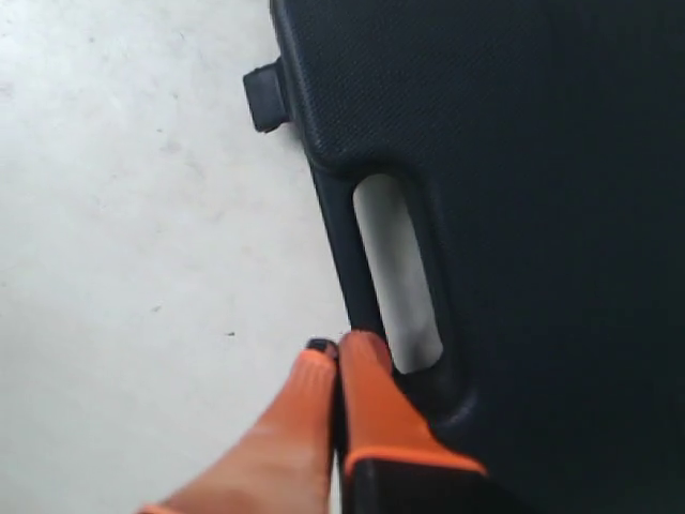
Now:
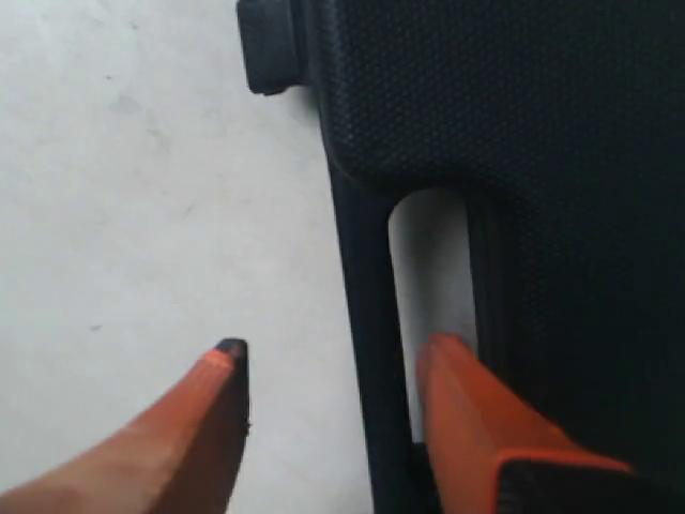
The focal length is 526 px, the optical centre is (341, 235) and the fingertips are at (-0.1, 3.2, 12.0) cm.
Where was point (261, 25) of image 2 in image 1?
[260, 89]
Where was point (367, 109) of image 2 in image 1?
[327, 123]
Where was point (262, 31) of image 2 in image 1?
[261, 92]
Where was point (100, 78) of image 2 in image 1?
[153, 131]
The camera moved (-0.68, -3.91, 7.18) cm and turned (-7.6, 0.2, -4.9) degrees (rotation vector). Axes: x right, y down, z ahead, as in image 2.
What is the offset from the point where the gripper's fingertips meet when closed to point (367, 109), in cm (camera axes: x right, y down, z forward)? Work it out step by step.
Match in image 1: (327, 123)
Lens distortion: small
With the camera's turn undone = (327, 123) rotated by (7.6, -0.2, 4.9) degrees = (338, 47)
Parallax in y = 47 - 109 = -62 px
Pixels from centre = 47 - 235 = -188 px
Depth = (focal length × move down - pixels from centre × move ahead) / parallax = (526 × (-3.91) - (-188) × 7.18) / (-62) = (-2056.66 - (-1349.84)) / (-62) = -706.82 / (-62) = 11.4 cm
Right of the camera = (x - centre x) × depth / focal length = (367 - 341) × 11.4 / 526 = 0.6 cm
Down from the camera = (y - centre y) × depth / focal length = (109 - 235) × 11.4 / 526 = -2.7 cm
From the fingertips = (right, down, depth) - fingertips = (0.6, -2.7, 11.4) - (-0.1, 3.2, 12.0) = (0.7, -5.9, -0.6) cm
Between the fingers? no
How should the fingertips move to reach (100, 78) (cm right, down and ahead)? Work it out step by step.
Match in image 1: (153, 131)
Lens distortion: small
With the camera's turn undone = (153, 131) rotated by (7.6, -0.2, 4.9) degrees = (157, 39)
Parallax in x = 157 - 100 = 57 px
Pixels from centre = 157 - 341 = -184 px
Depth = (focal length × move right - pixels from centre × move ahead) / parallax = (526 × (-0.68) - (-184) × 7.18) / 57 = (-357.68 - (-1321.12)) / 57 = 963.44 / 57 = 16.9 cm
Right of the camera = (x - centre x) × depth / focal length = (100 - 341) × 16.9 / 526 = -7.7 cm
Down from the camera = (y - centre y) × depth / focal length = (78 - 235) × 16.9 / 526 = -5.0 cm
From the fingertips = (right, down, depth) - fingertips = (-7.7, -5.0, 16.9) - (-0.1, 3.2, 12.0) = (-7.6, -8.2, 4.9) cm
Between the fingers? no
